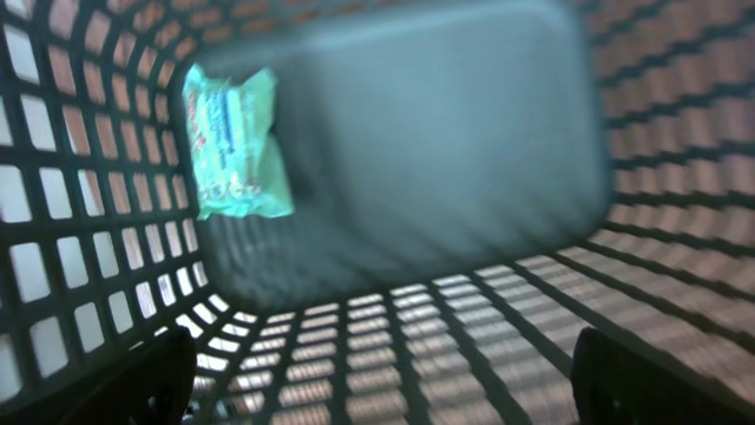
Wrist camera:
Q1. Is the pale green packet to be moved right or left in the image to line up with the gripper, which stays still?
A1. right

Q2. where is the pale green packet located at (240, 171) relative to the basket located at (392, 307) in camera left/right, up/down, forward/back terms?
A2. left by 11.5 cm, up by 10.2 cm, forward by 0.3 cm

